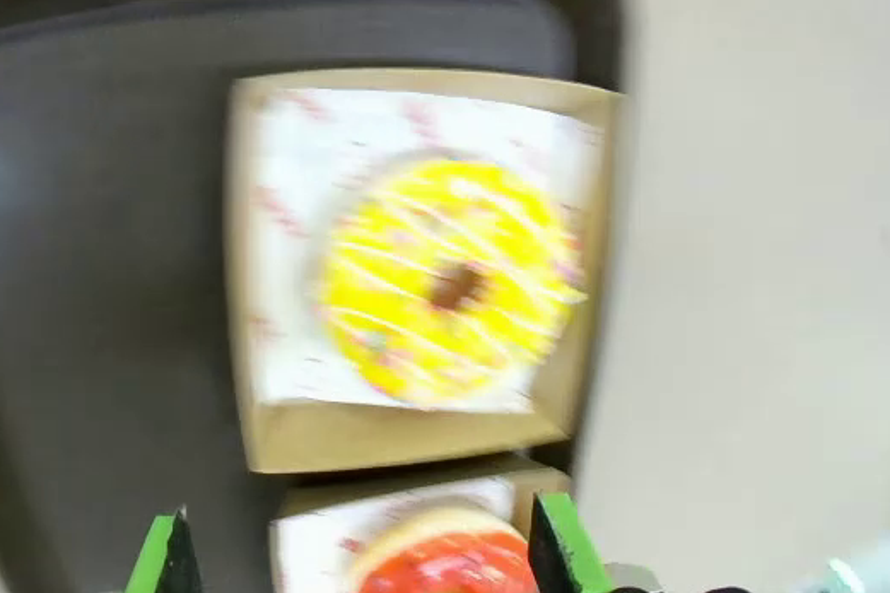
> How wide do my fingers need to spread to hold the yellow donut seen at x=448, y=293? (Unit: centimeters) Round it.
10 cm
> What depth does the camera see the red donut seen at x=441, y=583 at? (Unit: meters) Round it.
0.28 m
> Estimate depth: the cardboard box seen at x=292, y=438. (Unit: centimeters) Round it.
25 cm
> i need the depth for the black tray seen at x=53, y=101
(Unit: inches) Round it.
8 in
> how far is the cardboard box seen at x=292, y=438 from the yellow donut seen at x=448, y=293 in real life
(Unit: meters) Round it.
0.09 m
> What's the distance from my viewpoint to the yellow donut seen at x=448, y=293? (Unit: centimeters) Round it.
23 cm
